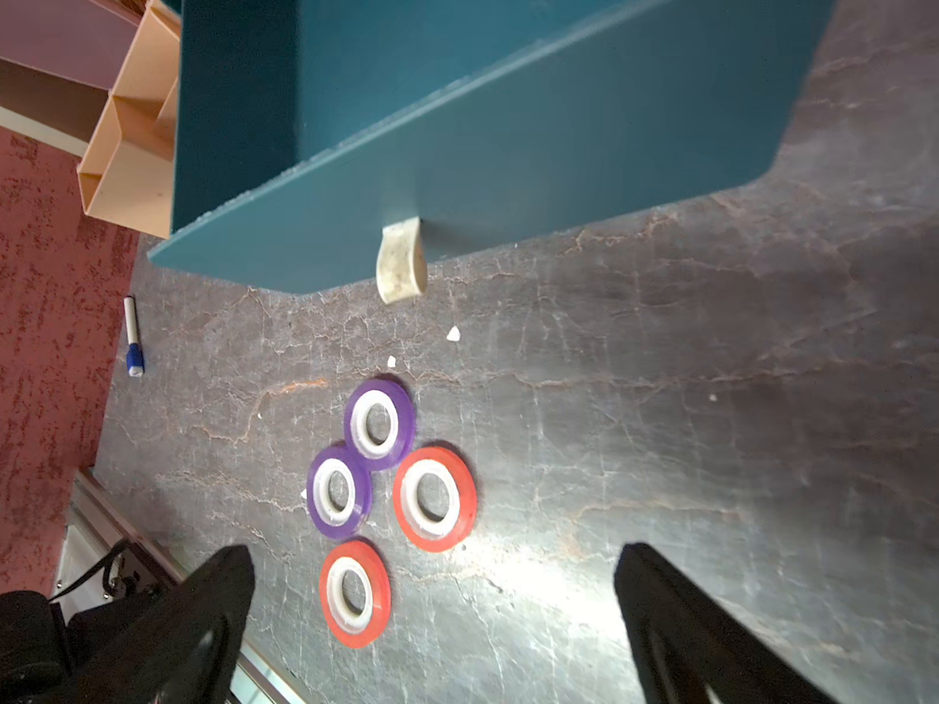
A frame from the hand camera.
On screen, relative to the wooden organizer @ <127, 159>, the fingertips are lower.
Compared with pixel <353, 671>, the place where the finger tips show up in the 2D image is higher.
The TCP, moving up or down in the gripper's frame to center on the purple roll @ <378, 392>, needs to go 5.1 cm down.
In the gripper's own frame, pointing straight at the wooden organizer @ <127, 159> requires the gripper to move up.
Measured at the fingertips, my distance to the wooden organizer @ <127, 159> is 40.8 cm.
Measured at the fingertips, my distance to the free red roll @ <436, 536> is 13.1 cm.
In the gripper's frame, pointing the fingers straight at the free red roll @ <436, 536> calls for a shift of 0.4 cm right and 9.7 cm down.
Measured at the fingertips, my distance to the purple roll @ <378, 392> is 16.3 cm.
